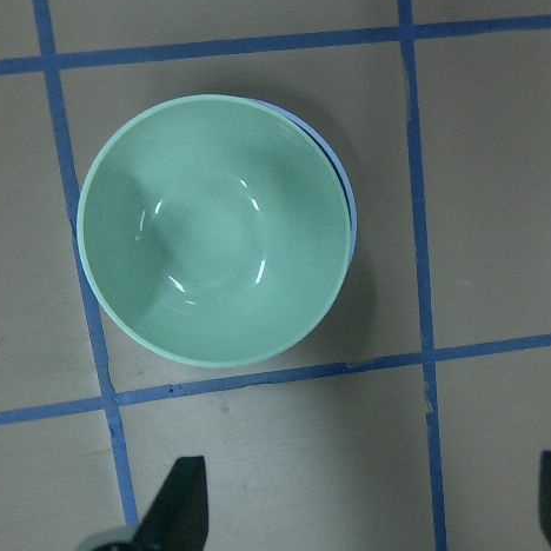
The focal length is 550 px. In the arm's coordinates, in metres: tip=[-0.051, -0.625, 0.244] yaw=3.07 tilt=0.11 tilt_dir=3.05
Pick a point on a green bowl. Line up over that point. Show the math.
Green bowl: pixel (214, 218)
Where the gripper would land: (310, 310)
Error right in the picture ≈ -0.065 m
Error up in the picture ≈ 0.070 m
Picture right, in the arm's axes = (cos(yaw), sin(yaw)) = (cos(3.07), sin(3.07)) = (-0.997, 0.072)
Picture up, in the arm's axes = (-sin(yaw), cos(yaw)) = (-0.072, -0.997)
Move = error right × picture right + error up × picture up = -0.065 × (-0.997, 0.072) + 0.070 × (-0.072, -0.997) = (0.060, -0.074) m
Goal = tip + move = (-0.051, -0.625) + (0.060, -0.074) = (0.009, -0.699) m
Length of the move = √(0.060² + (-0.074)²) = 0.095 m
Lined up before moving (within 0.02 m)? 0.095 ≥ 0.02, so no
